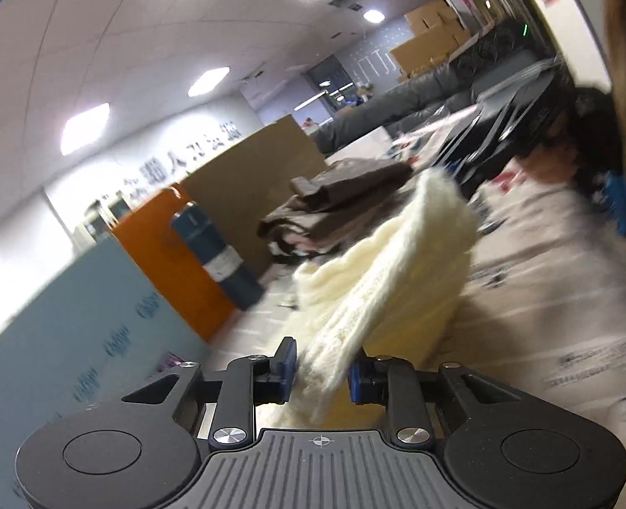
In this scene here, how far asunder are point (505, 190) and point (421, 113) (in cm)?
149.7

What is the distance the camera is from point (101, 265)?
0.39m

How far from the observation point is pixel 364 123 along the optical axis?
184.0cm

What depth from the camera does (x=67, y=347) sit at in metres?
0.30

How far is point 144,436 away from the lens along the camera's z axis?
5.4cm

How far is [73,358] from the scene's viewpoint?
0.30 meters

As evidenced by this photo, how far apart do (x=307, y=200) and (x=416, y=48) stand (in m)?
1.90

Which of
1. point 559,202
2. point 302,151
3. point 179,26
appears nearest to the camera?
point 559,202

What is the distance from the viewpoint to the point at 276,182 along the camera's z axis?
0.74 metres

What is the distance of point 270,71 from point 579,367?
20.166ft

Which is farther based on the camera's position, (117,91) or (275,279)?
(117,91)

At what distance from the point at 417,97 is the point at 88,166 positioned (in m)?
3.89

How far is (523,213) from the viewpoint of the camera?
0.31 m

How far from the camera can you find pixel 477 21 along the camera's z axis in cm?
263.1

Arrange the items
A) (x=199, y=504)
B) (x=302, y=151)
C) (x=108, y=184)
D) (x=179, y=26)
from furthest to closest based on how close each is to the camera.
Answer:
(x=108, y=184) → (x=179, y=26) → (x=302, y=151) → (x=199, y=504)

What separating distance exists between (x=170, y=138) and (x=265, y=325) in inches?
183.63

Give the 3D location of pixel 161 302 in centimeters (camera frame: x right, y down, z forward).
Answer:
(-24.3, 7.4, 45.8)

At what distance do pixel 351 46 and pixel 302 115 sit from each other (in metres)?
1.84

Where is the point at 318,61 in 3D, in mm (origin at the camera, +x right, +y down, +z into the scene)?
(85, -3961, 5581)

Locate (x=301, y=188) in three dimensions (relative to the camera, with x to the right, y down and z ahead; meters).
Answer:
(-0.021, -0.117, 0.554)

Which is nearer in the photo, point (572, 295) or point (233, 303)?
point (572, 295)

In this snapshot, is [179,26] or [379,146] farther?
[179,26]

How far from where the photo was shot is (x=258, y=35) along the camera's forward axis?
3328 millimetres
